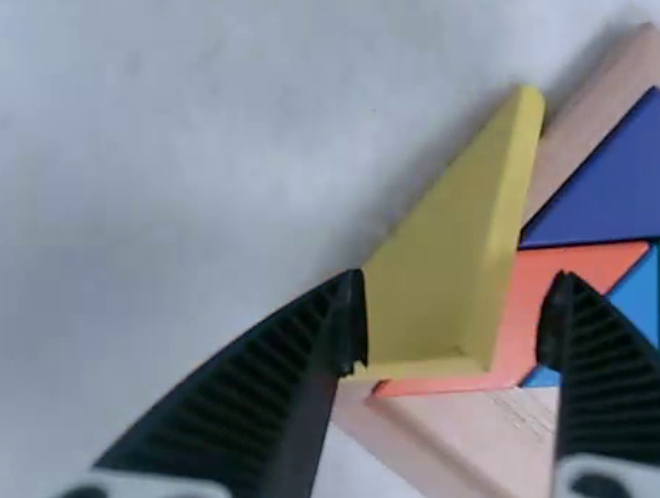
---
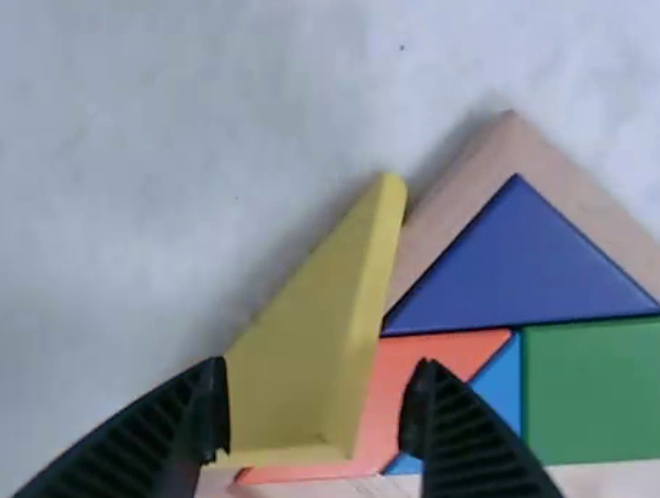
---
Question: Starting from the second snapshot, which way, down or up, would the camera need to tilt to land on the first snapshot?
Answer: down

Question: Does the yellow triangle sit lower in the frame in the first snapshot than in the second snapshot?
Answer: no

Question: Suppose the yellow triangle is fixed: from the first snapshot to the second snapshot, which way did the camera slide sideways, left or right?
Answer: right

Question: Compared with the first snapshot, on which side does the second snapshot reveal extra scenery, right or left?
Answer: right

